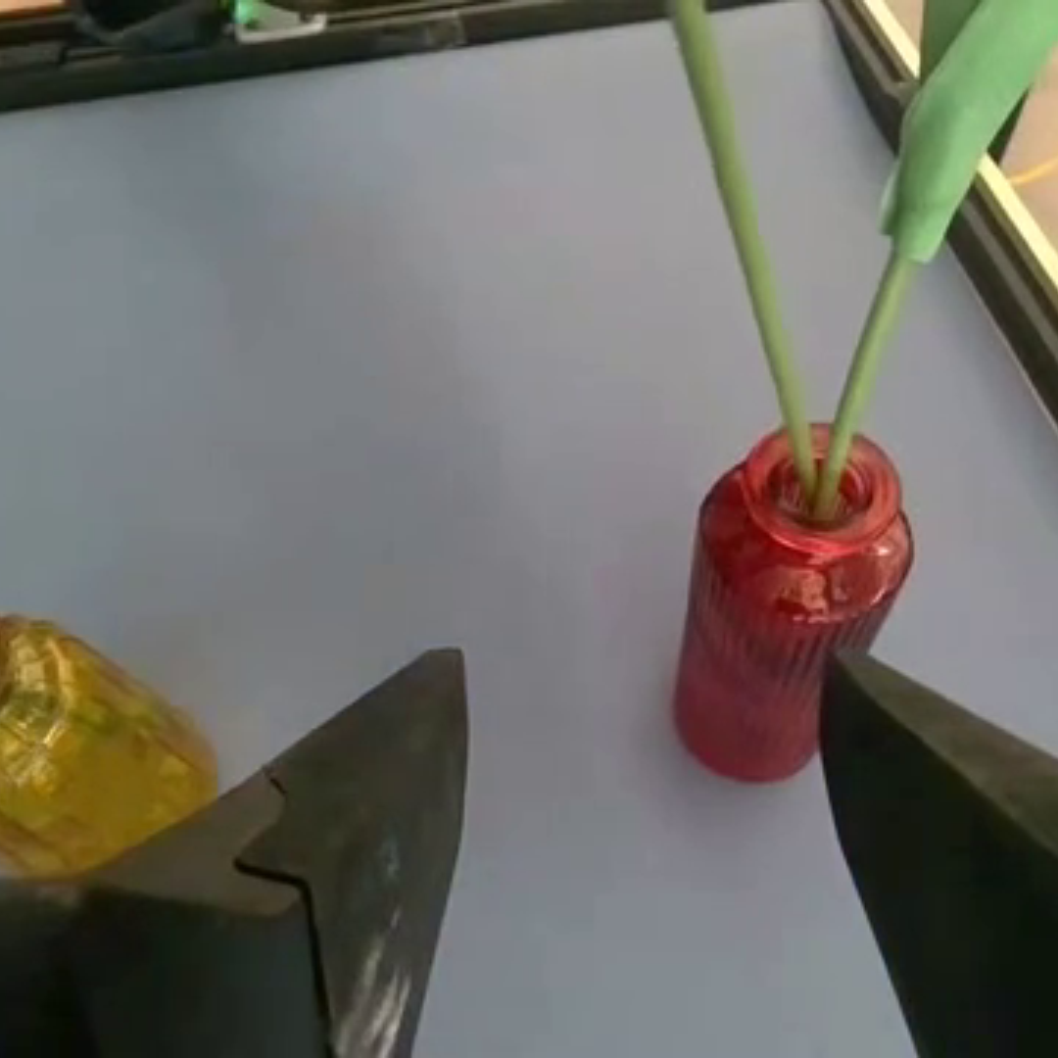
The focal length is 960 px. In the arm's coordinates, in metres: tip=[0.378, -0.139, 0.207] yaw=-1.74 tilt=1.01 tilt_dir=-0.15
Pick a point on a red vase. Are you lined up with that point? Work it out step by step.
Red vase: at (783, 603)
Going straight down, the gripper lands at: (616, 1034)
Offset right in the picture ≈ 0.039 m
Offset up in the picture ≈ 0.072 m
Picture right, in the arm's axes = (cos(yaw), sin(yaw)) = (cos(-1.74), sin(-1.74)) = (-0.168, -0.986)
Picture up, in the arm's axes = (-sin(yaw), cos(yaw)) = (0.986, -0.168)
Move = offset right * picture right + offset up * picture up = 0.039 * (-0.168, -0.986) + 0.072 * (0.986, -0.168) = (0.064, -0.051) m
Goal = tip + move = (0.378, -0.139) + (0.064, -0.051) = (0.442, -0.190) m
Distance to move = sqrt(0.064^2 + (-0.051)^2) = 0.082 m
Lined up (within 0.02 m)? 0.082 >= 0.02, so no
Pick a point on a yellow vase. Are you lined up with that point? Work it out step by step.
Yellow vase: at (48, 750)
Going straight down, the gripper lands at: (616, 1034)
Offset right in the picture ≈ -0.140 m
Offset up in the picture ≈ 0.047 m
Picture right, in the arm's axes = (cos(yaw), sin(yaw)) = (cos(-1.74), sin(-1.74)) = (-0.168, -0.986)
Picture up, in the arm's axes = (-sin(yaw), cos(yaw)) = (0.986, -0.168)
Move = offset right * picture right + offset up * picture up = -0.140 * (-0.168, -0.986) + 0.047 * (0.986, -0.168) = (0.070, 0.130) m
Goal = tip + move = (0.378, -0.139) + (0.070, 0.130) = (0.448, -0.009) m
Distance to move = sqrt(0.070^2 + 0.130^2) = 0.148 m
Lined up (within 0.02 m)? 0.148 >= 0.02, so no
